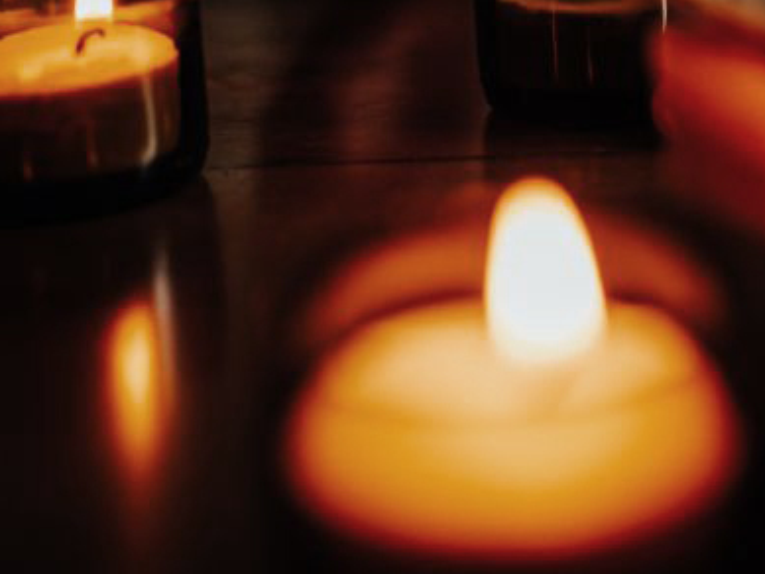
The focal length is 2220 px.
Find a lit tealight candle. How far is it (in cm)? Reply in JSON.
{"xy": [516, 411], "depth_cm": 25.7}
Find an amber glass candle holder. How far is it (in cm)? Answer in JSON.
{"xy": [59, 93], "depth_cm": 36.1}
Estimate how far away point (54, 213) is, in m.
0.37
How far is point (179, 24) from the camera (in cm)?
38.2
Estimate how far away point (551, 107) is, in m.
0.41
